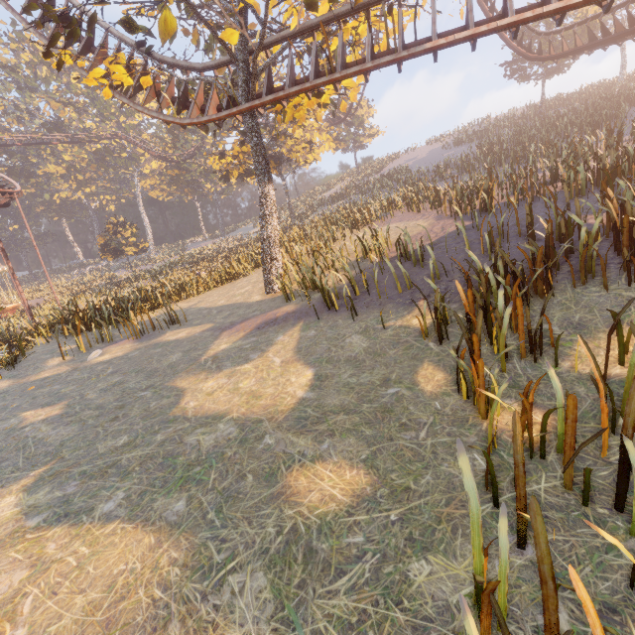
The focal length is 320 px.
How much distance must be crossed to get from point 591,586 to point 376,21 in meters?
16.6

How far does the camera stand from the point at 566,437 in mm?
2631

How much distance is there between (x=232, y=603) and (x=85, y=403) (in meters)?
5.87

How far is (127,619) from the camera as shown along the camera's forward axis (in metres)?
2.45

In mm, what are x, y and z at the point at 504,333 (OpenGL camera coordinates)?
(2596, -227, -4406)

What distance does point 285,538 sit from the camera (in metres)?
2.88

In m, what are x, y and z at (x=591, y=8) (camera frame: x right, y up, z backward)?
(31.05, 34.98, -35.94)

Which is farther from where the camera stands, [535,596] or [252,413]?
[252,413]

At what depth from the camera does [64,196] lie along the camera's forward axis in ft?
224

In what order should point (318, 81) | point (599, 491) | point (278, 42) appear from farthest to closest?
point (278, 42) > point (318, 81) > point (599, 491)

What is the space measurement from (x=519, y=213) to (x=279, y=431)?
1087 cm

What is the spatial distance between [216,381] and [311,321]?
3.11m

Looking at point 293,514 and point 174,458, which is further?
point 174,458

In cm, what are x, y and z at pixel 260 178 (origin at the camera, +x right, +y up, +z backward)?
(-209, 510, -1162)

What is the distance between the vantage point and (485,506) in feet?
9.30

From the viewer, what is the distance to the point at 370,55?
9328mm

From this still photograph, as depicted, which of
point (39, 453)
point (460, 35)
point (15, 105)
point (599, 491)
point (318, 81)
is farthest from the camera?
point (15, 105)

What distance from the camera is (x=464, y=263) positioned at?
829 cm

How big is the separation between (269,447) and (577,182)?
500 inches

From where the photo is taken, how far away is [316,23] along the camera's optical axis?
9.70m

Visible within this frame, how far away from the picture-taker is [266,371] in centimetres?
647

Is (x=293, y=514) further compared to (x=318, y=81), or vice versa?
(x=318, y=81)

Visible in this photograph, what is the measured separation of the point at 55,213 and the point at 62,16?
284 feet
